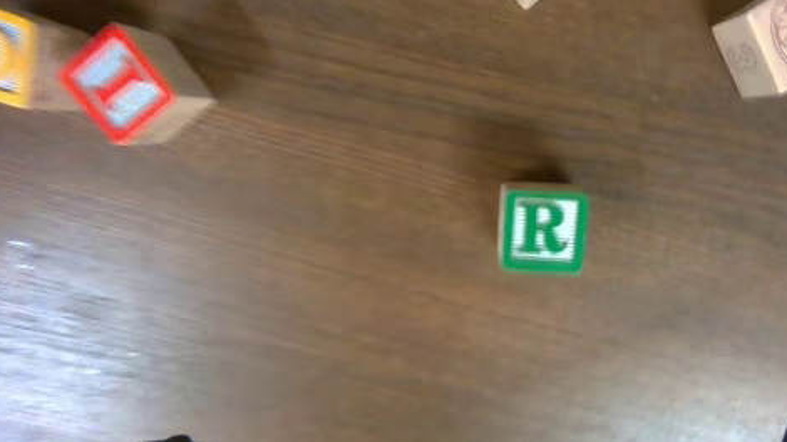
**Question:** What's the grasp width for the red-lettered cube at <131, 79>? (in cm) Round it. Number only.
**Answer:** 4

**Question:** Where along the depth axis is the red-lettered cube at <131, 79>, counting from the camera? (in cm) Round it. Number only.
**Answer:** 19

